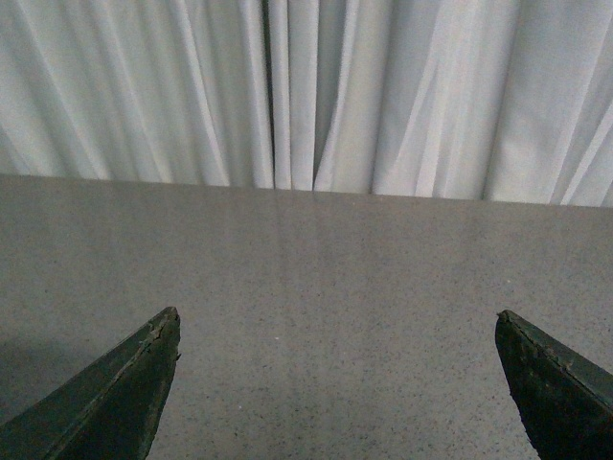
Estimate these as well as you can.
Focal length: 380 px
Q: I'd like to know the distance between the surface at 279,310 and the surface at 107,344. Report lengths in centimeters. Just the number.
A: 17.6
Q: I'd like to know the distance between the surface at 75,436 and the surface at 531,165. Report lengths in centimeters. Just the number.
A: 62.4
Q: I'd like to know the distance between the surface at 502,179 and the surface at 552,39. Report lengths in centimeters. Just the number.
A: 19.5
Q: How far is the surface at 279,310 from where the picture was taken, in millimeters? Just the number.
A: 414
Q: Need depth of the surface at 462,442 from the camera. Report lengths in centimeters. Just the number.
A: 28.5
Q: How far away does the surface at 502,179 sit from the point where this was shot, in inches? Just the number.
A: 22.9
